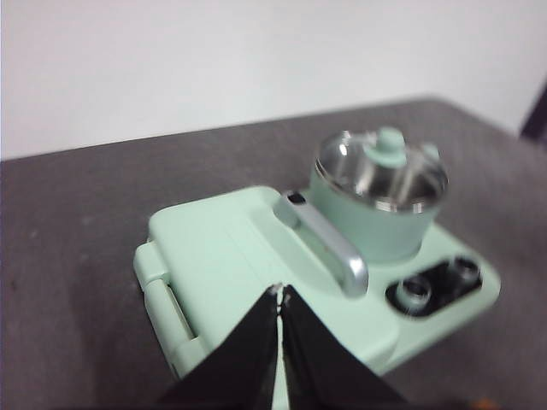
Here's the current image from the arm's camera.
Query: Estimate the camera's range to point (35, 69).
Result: 22.6 inches
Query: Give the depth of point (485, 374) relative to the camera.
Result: 16.6 inches
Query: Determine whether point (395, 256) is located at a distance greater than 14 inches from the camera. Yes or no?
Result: yes
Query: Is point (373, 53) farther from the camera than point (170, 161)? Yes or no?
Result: yes
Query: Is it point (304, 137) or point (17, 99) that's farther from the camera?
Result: point (304, 137)
